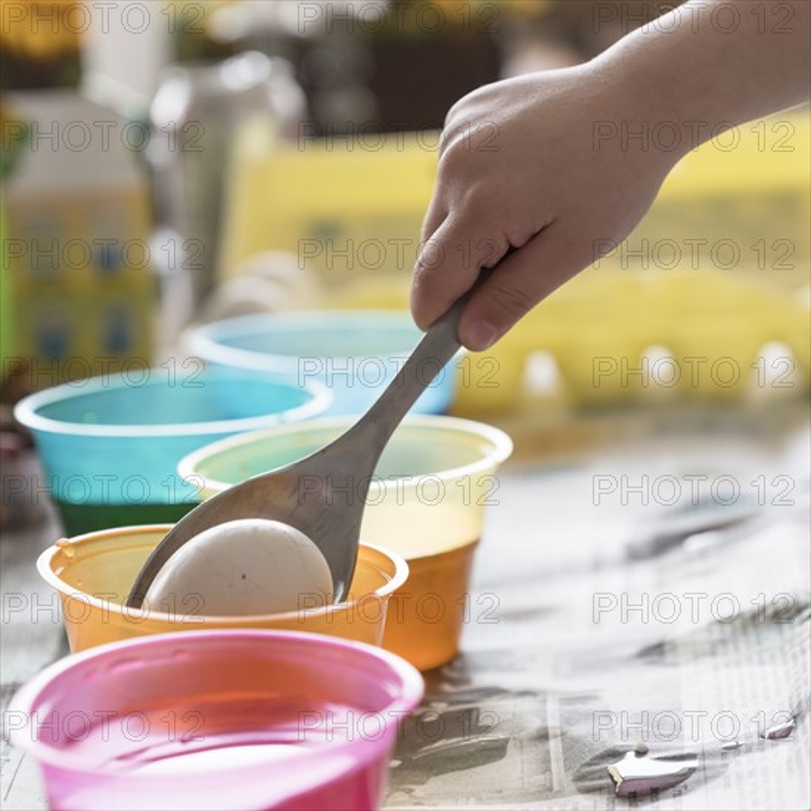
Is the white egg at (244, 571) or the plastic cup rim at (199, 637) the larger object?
The plastic cup rim

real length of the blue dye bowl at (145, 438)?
11.2 centimetres

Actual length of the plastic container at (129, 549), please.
10.2 centimetres

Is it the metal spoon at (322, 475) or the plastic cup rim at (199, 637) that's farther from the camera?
The metal spoon

